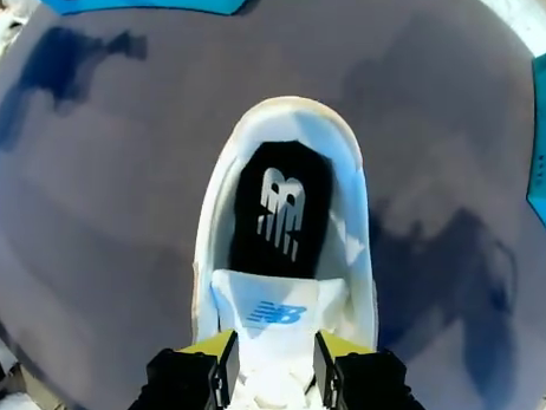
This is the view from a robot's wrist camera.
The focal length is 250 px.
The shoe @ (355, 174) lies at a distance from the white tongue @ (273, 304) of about 71 mm.
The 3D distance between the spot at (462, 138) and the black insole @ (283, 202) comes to 207 mm.
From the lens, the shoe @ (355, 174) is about 103 mm away.
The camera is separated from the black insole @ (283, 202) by 161 mm.
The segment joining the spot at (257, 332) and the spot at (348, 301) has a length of 49 mm.
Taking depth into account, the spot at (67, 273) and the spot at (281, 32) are 344 mm apart.
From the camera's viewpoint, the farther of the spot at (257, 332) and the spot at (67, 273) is the spot at (67, 273).
